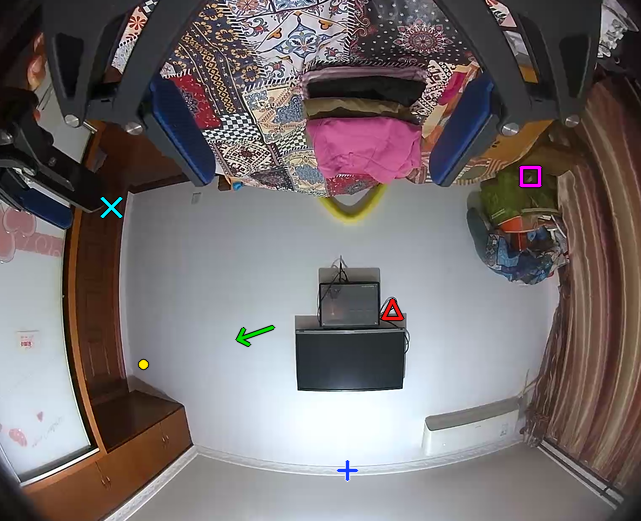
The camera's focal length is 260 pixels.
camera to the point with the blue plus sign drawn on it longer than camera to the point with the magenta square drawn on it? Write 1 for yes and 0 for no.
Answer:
1
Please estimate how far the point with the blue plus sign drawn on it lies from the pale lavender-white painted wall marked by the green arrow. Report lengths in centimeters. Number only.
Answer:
139
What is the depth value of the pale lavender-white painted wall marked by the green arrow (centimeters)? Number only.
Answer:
180
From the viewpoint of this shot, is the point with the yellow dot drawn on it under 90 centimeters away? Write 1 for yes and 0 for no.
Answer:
0
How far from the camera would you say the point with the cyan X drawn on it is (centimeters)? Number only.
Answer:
178
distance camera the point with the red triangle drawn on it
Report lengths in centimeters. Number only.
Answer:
170
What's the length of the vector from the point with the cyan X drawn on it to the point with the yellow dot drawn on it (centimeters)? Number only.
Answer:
149
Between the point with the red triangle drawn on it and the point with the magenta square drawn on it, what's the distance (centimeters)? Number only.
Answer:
134
